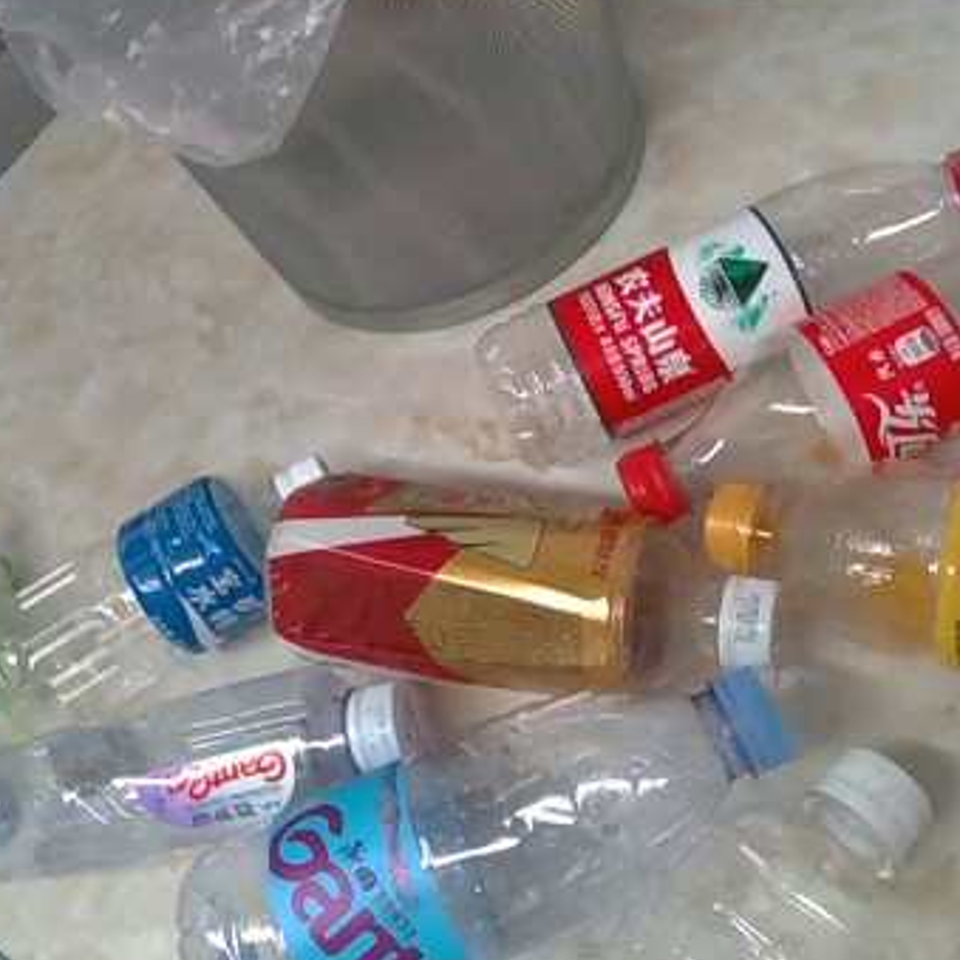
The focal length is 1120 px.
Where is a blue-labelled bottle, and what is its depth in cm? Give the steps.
Pixel: (397, 887)
Edges: (438, 745), (529, 956)
Span in pixels = √((529 − 438)² + (956 − 745)²) = 230 px
True span ≈ 6.8 cm
Depth = focal length × true span ÷ span in pixels = 1120 × 6.8 ÷ 230 = 33.1 cm
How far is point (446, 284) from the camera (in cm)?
51.7
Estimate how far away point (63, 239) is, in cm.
73.7
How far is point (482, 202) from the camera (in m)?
0.483
